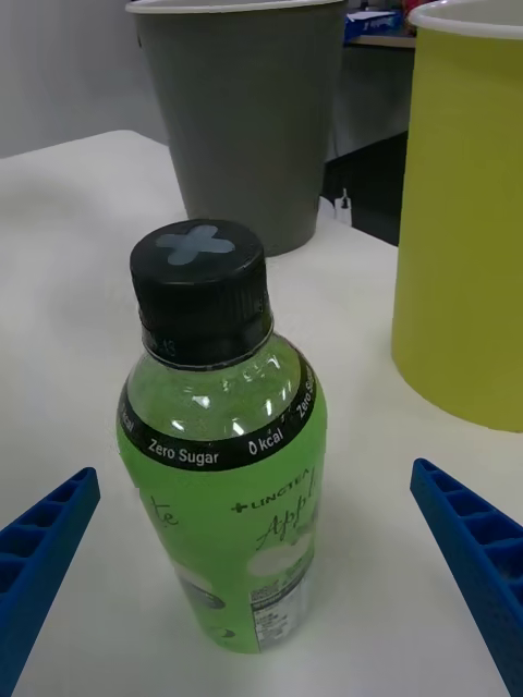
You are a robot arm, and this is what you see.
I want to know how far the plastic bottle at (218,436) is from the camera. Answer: Roughly 10.3 centimeters
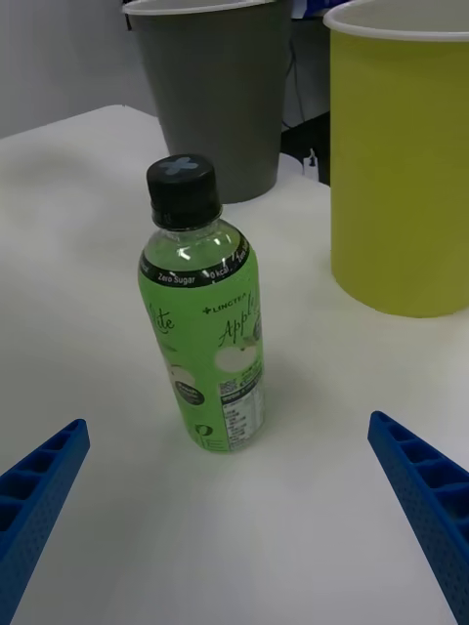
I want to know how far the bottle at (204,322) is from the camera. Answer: Roughly 18.7 centimeters
